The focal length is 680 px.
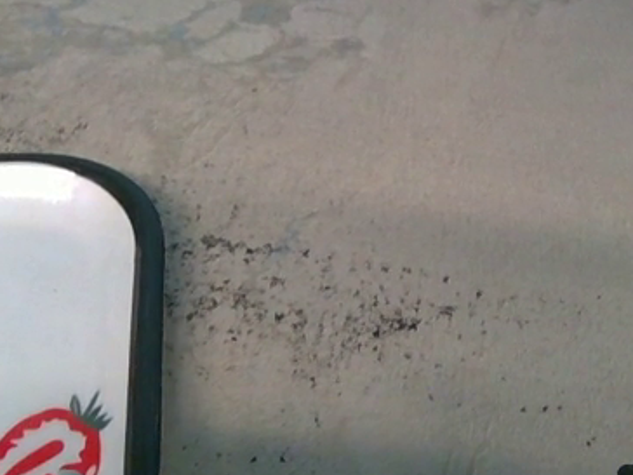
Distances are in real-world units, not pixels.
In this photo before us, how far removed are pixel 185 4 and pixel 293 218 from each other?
0.151 meters

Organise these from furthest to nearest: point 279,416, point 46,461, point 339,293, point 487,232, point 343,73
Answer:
point 343,73, point 487,232, point 339,293, point 279,416, point 46,461

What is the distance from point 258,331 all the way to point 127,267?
0.148 feet

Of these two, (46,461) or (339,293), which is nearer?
(46,461)

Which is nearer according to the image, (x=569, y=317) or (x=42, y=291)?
(x=42, y=291)

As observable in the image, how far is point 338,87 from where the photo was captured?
0.301m

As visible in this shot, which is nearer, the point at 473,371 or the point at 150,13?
the point at 473,371

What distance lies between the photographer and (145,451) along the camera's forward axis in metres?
0.164

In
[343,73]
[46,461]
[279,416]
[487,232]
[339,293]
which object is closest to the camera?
[46,461]

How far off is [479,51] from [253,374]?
207 millimetres

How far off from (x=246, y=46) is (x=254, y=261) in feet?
0.426

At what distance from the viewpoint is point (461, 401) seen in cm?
20.2

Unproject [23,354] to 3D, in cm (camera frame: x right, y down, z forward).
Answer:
(-8.5, 3.4, 19.0)

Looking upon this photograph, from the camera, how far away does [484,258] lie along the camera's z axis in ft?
0.793

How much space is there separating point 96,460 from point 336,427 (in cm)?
6.6

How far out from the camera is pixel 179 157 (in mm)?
259

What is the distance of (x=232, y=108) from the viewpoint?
11.13 inches

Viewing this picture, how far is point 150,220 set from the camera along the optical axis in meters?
0.215

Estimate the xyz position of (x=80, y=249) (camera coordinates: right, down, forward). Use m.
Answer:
(-0.076, 0.004, 0.216)

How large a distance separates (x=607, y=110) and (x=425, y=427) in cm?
18.6

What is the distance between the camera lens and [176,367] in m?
0.198

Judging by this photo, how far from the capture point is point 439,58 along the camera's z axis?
0.325m

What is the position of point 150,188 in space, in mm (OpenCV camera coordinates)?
(-61, -18, 246)
